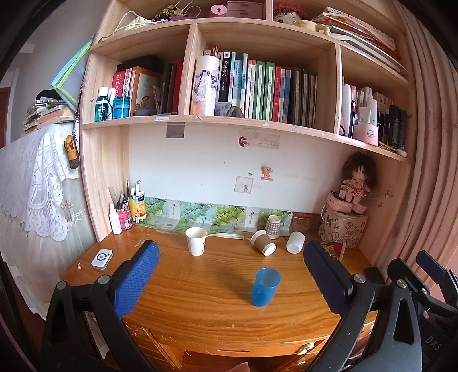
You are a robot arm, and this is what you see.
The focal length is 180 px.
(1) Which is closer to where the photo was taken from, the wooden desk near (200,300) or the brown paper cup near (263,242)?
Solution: wooden desk
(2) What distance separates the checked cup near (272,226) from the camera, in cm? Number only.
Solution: 71.0
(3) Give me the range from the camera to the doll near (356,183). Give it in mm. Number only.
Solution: 604
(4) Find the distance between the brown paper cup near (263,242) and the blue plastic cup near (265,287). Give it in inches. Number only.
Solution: 10.3
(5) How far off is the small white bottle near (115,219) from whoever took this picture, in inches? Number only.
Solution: 24.3
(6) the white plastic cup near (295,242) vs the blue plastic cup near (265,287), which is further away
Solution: white plastic cup
